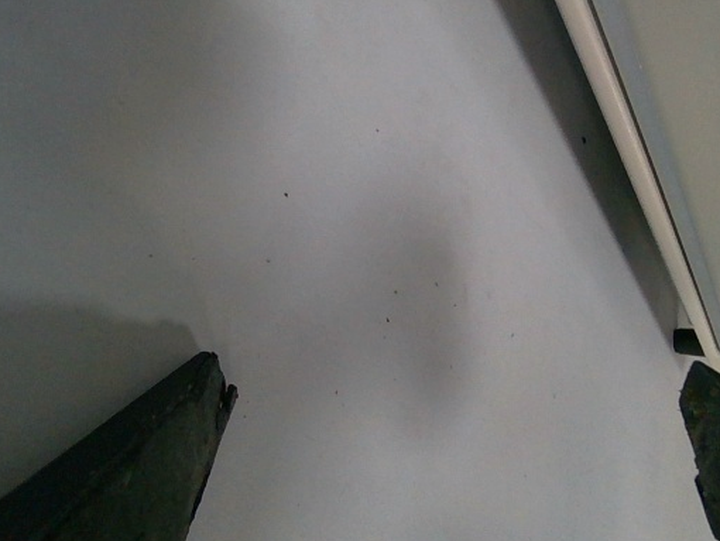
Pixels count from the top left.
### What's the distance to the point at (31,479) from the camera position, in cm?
6.9 centimeters

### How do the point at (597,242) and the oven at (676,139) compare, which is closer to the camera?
the oven at (676,139)

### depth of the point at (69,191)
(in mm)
85 millimeters

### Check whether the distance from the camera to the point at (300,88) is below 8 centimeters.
nope

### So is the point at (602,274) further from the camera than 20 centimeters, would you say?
yep

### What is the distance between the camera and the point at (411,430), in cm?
14.6 centimeters

